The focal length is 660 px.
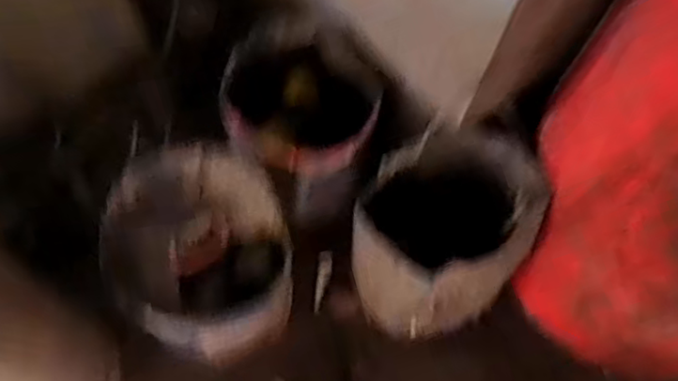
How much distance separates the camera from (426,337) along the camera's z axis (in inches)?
46.22

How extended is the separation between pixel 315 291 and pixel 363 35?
47.7 cm

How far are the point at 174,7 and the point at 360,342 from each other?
728 millimetres

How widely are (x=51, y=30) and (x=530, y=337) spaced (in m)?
1.030

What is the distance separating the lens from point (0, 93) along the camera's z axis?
1183 millimetres

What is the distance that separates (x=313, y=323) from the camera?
1.212 m

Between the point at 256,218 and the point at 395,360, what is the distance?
462 millimetres

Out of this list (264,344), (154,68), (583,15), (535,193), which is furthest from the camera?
(154,68)

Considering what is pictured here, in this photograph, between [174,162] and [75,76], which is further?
[75,76]

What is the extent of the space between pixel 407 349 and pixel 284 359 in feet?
0.754

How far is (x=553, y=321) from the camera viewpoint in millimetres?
1174

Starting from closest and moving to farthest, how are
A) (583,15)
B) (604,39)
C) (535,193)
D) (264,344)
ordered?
(604,39) → (583,15) → (535,193) → (264,344)

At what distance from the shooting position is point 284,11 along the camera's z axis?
1.082m

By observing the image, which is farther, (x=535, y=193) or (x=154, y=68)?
(x=154, y=68)

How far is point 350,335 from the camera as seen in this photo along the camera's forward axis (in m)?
1.226

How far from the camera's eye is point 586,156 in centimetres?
86.4

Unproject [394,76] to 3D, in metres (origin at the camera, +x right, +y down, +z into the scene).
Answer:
(0.085, -0.174, 1.010)

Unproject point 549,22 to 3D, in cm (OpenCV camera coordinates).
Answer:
(27.0, -21.6, 85.1)

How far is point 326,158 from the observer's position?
1.193 m

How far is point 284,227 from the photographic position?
3.109 ft

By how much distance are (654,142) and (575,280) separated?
1.108 ft

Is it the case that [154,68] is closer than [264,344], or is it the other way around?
[264,344]

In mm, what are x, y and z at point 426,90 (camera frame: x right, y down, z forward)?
(130, -148, 984)
